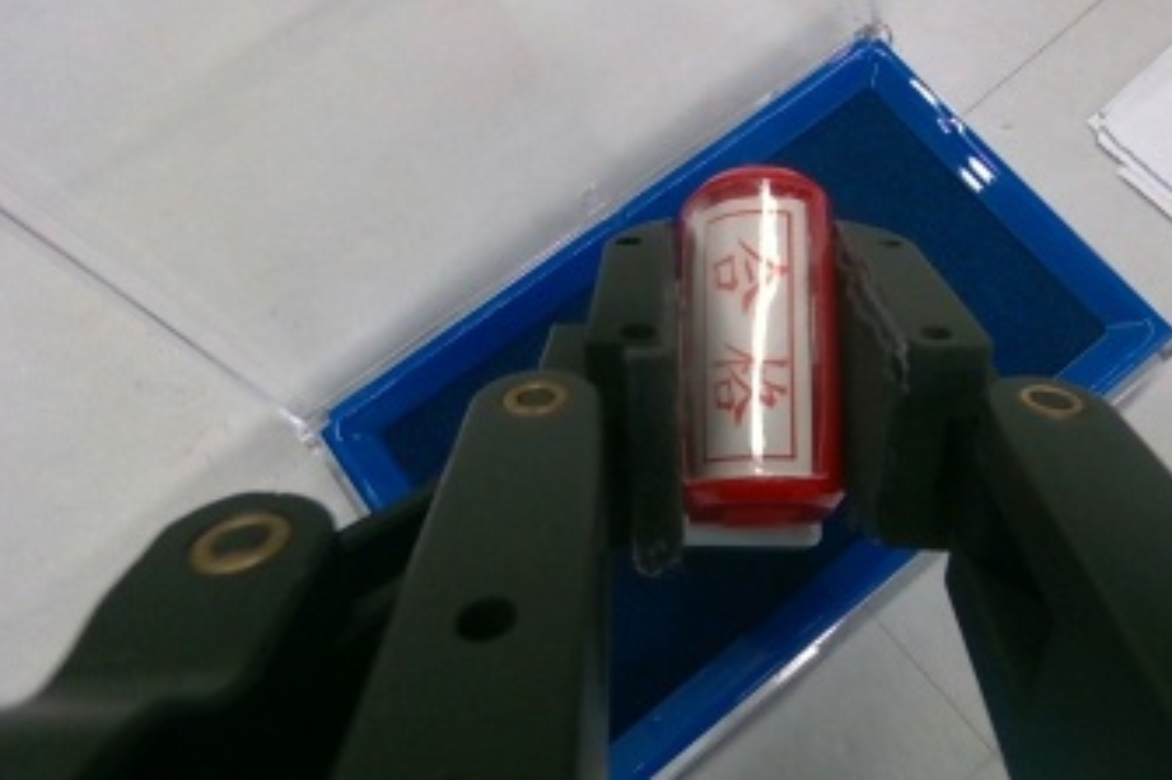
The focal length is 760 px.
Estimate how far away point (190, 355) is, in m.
0.16
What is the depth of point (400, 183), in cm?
16.7
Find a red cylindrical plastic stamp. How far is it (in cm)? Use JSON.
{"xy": [757, 362], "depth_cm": 10.0}
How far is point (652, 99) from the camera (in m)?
0.17
